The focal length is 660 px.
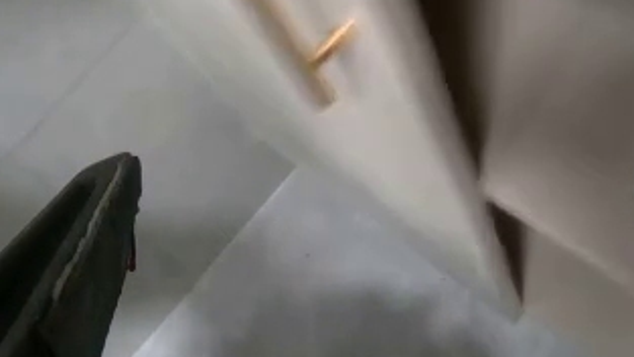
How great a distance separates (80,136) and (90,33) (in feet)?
0.451

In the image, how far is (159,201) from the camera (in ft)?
2.971

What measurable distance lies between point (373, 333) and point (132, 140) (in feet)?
1.401

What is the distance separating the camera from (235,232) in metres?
1.065

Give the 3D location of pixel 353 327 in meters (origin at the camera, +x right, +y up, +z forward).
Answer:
(0.056, -0.219, 0.962)

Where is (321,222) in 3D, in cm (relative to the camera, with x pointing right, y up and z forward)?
(0.9, -6.9, 103.7)

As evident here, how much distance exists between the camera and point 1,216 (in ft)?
2.504

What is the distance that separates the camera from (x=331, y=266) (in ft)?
3.305

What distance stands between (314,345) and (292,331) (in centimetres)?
4.5

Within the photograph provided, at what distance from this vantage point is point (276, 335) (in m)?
1.014

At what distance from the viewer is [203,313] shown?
1.086m

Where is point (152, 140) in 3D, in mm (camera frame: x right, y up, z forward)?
(-200, 46, 824)

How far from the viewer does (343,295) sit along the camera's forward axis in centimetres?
98.5

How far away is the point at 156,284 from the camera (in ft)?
3.329

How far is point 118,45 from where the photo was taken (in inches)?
27.44
